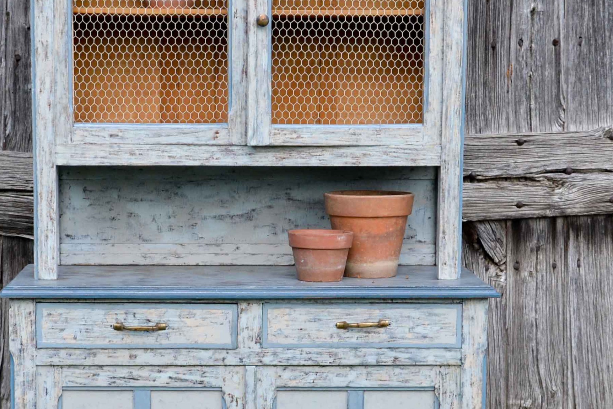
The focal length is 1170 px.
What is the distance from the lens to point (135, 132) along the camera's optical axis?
326cm

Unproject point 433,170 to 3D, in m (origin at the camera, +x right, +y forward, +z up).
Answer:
(0.39, 3.62, 0.10)

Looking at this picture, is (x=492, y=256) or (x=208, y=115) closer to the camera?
(x=208, y=115)

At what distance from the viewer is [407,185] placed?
11.9ft

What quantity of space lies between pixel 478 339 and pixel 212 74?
1.05 m

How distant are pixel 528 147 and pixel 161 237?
1242 mm

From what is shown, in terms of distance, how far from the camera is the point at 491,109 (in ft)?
12.8

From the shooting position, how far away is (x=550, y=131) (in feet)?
12.8

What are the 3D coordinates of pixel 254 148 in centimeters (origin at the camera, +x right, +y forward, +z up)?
(-15, 328, 15)

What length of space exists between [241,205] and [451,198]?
2.21 ft

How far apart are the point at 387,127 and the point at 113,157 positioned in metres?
0.77

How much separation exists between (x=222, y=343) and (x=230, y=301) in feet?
0.37

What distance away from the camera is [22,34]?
3.82 metres

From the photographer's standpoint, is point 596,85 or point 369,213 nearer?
point 369,213

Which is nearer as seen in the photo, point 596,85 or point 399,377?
point 399,377

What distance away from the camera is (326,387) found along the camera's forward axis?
3.13 meters

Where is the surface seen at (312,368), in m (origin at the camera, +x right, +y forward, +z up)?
(0.02, 3.13, -0.44)

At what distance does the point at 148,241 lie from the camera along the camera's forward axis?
11.8 feet

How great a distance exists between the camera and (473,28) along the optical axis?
153 inches

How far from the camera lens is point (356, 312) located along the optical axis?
3140mm

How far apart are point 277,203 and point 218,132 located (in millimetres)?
453
